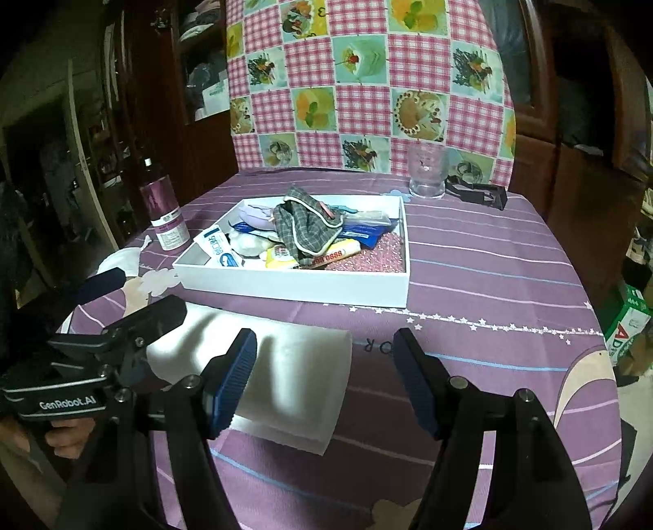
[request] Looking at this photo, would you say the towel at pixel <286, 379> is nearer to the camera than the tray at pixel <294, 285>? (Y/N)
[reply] Y
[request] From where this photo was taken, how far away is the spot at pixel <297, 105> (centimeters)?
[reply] Maybe 52 cm.
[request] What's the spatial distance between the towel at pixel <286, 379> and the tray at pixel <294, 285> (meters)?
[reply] Looks like 0.13 m.
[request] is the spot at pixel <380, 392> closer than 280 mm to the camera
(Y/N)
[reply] Y
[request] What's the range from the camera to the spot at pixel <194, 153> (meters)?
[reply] Estimated at 0.78 m.
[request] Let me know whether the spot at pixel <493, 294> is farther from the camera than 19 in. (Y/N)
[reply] N
